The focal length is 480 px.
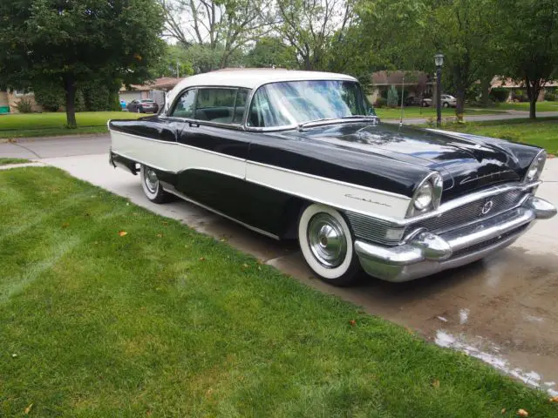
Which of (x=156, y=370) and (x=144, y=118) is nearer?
(x=156, y=370)

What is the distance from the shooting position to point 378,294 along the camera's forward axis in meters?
3.73

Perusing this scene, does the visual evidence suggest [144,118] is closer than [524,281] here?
No

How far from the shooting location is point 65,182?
7.68m

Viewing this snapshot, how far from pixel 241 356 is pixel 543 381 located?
5.56ft

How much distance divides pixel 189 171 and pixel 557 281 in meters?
3.53

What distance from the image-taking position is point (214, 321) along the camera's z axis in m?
3.27

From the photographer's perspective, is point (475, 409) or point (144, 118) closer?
point (475, 409)

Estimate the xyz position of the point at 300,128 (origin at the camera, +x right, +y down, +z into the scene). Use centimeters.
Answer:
(19, -71, 426)

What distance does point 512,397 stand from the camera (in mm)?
2520

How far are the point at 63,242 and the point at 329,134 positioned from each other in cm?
281

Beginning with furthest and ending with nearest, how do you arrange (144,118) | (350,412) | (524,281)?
(144,118), (524,281), (350,412)

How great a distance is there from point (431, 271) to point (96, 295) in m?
2.46

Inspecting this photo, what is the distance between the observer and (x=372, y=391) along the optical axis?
2561 mm

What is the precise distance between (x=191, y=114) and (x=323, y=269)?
98.5 inches

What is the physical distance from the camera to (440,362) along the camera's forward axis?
282 centimetres

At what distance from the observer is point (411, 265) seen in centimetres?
319

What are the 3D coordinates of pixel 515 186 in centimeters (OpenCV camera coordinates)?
(186, -17, 380)

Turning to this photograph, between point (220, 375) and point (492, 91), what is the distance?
59300 millimetres

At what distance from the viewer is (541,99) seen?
215 ft

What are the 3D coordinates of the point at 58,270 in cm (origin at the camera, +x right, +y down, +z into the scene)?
(-187, 52, 410)

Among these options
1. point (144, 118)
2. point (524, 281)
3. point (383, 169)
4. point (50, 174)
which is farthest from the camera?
point (50, 174)

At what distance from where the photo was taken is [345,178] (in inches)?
133
